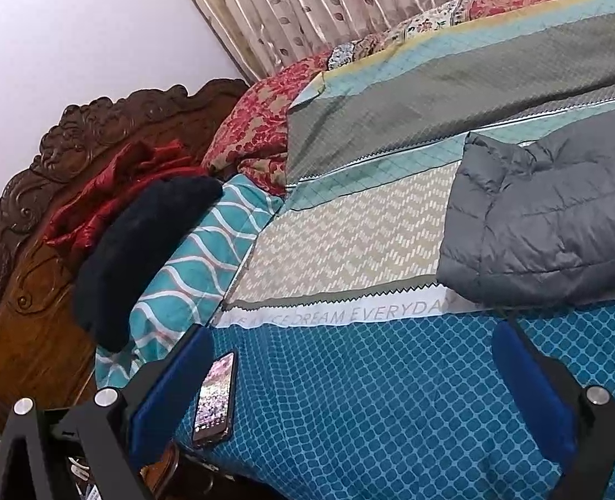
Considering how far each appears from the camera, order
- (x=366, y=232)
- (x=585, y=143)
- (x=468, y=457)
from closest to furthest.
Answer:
1. (x=468, y=457)
2. (x=585, y=143)
3. (x=366, y=232)

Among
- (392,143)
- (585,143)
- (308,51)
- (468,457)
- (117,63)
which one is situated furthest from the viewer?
(308,51)

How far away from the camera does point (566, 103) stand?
44.0 cm

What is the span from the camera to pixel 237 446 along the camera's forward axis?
0.373 m

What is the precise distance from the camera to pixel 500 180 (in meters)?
0.321

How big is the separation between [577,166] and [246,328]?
52.8 cm

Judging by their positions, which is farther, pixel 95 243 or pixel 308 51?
pixel 308 51

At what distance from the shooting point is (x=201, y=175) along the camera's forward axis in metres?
0.806

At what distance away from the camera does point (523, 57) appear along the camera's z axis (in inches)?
19.58

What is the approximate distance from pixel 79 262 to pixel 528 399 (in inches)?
31.69

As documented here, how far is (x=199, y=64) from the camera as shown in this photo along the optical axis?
1.280 metres

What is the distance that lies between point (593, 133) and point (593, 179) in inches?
3.63

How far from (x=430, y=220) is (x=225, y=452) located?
43.2 cm

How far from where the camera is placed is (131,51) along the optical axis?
40.16 inches

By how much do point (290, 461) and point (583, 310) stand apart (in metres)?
0.327

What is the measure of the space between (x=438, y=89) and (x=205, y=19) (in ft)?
4.330

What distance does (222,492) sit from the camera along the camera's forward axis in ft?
1.621

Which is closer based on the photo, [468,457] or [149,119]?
[468,457]

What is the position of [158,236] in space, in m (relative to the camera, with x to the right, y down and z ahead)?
(-0.313, -0.025, 0.662)

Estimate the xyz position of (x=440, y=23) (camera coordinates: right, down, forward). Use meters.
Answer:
(0.312, -0.560, 0.656)

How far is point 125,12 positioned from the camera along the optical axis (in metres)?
0.991

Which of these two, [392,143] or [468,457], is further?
[392,143]

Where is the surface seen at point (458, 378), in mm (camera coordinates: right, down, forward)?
(129, 116, 263)
